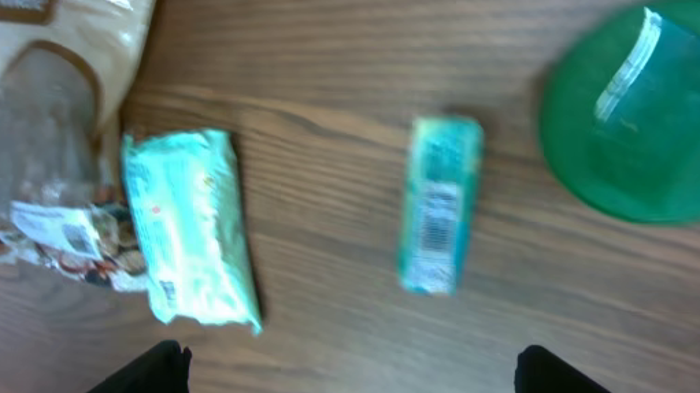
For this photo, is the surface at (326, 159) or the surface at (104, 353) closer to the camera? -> the surface at (326, 159)
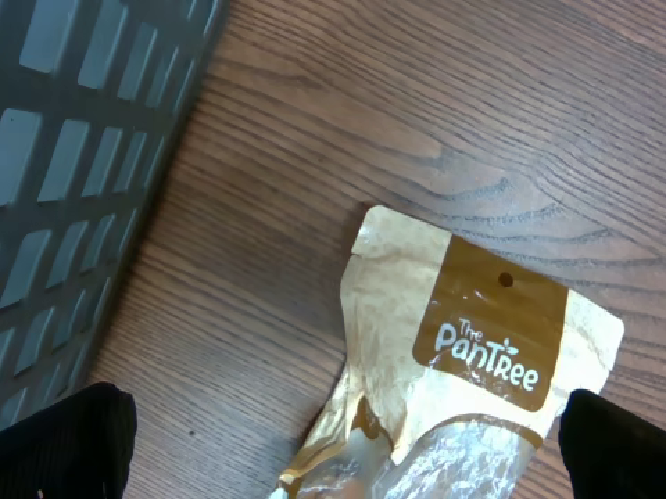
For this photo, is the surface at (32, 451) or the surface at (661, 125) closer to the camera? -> the surface at (32, 451)
